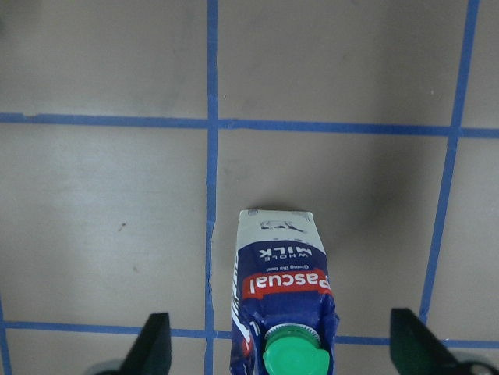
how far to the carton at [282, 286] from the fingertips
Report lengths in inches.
The carton is 2.1 inches away.
